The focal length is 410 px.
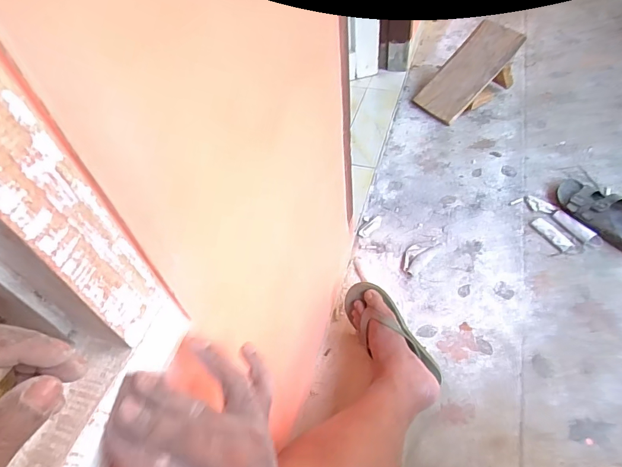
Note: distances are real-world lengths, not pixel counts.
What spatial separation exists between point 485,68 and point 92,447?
1.367 metres

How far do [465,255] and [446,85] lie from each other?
616 millimetres

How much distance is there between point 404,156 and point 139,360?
1.079 m

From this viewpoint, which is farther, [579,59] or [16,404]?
[579,59]

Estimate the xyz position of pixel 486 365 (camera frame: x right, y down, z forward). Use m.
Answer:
(0.352, 0.264, 0.828)

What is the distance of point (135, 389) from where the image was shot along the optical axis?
27.9 cm

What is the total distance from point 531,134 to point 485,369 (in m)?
0.773

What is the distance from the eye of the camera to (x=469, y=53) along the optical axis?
1.305m

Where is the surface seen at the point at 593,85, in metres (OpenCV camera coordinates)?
(0.936, -0.490, 1.366)

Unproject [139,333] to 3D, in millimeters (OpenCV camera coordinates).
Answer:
(-117, 69, 283)

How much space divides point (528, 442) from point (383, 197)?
64.1 centimetres

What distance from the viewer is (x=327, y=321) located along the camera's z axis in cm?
89.0

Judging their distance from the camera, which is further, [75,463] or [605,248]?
[605,248]

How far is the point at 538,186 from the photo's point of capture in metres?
1.097

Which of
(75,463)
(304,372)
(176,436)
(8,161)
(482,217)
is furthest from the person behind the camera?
(482,217)

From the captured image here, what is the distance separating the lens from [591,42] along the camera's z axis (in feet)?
4.957

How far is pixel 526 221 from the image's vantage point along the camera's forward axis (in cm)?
103.6

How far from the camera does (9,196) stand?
17.9 cm

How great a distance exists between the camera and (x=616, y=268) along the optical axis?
3.032 ft

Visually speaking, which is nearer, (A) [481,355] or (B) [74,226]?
(B) [74,226]

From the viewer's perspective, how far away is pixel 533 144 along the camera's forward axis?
1.210m

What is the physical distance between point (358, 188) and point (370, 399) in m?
0.593

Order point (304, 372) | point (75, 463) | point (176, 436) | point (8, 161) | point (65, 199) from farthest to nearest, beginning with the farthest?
point (304, 372) → point (176, 436) → point (75, 463) → point (65, 199) → point (8, 161)
